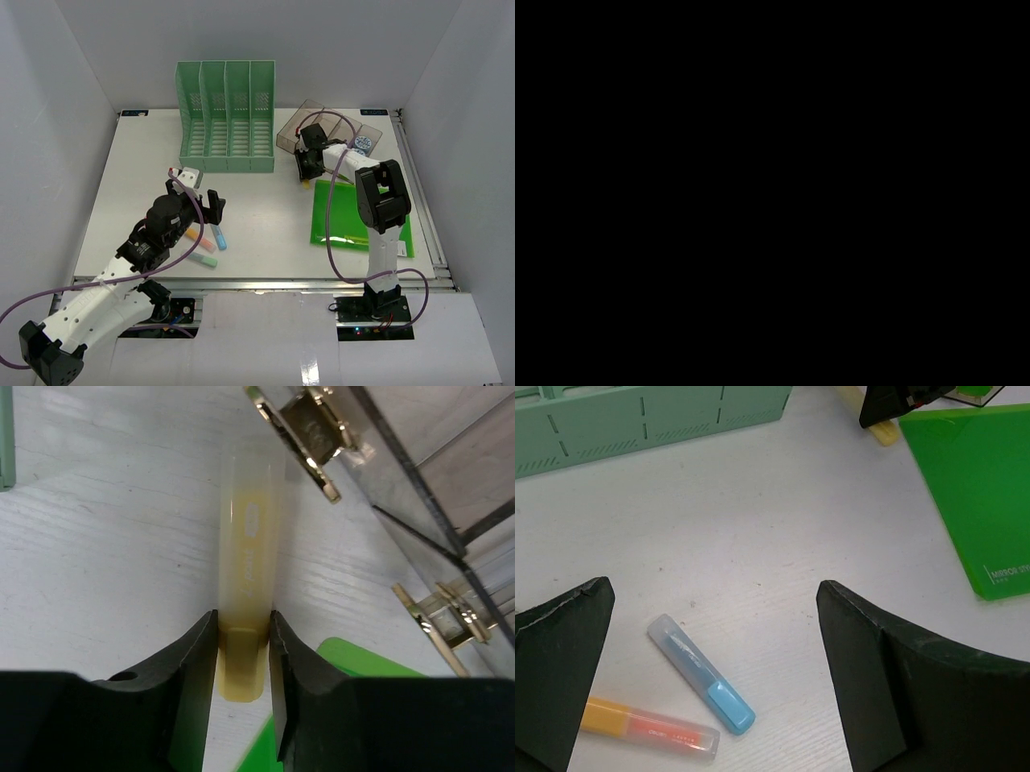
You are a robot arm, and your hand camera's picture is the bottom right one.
Prompt: Do I correct left or right to get aligned with the blue highlighter at (x=700, y=673)? Tell me briefly.
Response: Aligning the TCP with the blue highlighter at (x=700, y=673) requires a shift to the left.

Prompt: Looking at this photo, what's the depth of the blue highlighter at (x=700, y=673)? Tell me briefly.
Response: Looking through the camera, the blue highlighter at (x=700, y=673) is about 31.4 centimetres away.

